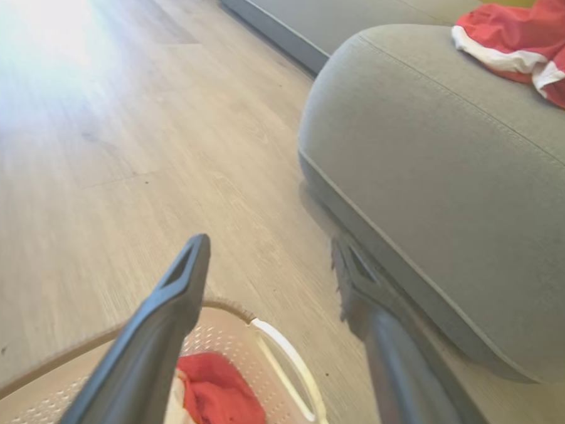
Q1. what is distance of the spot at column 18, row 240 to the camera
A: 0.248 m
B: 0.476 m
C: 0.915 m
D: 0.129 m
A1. B

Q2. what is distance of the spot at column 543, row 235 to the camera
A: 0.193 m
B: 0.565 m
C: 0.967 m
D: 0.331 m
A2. D

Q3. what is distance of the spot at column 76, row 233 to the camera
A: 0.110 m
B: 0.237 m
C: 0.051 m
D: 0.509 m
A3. D

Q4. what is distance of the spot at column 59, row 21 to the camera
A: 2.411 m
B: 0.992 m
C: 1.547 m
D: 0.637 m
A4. B

